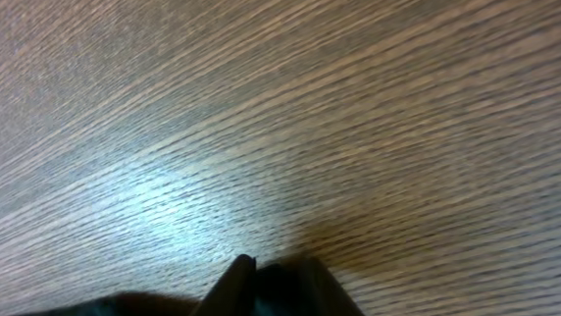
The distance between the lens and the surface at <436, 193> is 9.2 centimeters.
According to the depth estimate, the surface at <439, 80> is 9.0 centimeters from the camera.
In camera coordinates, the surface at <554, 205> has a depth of 8.3 centimeters.
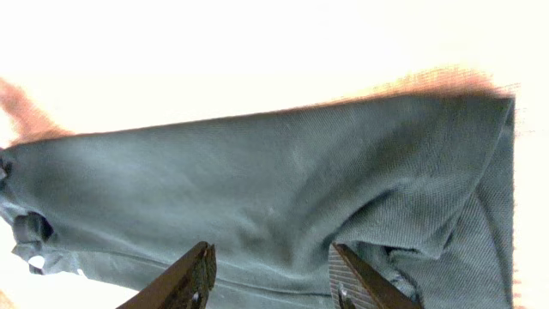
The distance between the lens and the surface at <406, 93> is 12.1 centimeters.
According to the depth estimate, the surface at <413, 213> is 13.1 centimeters from the camera.
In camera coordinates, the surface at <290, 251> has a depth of 17.7 centimeters.
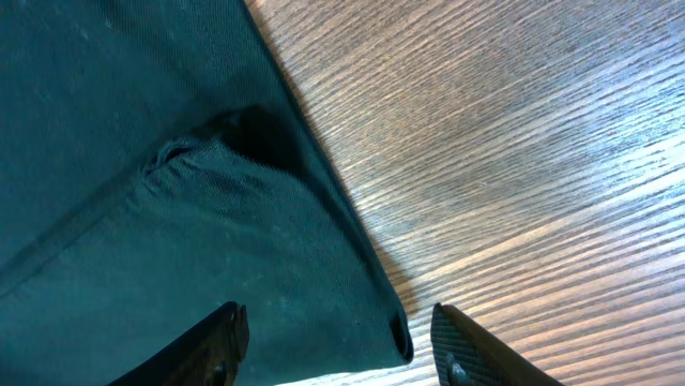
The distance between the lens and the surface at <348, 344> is 16.9 centimeters.
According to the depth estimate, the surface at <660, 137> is 11.2 centimeters from the camera.
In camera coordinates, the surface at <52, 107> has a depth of 14.3 centimeters.
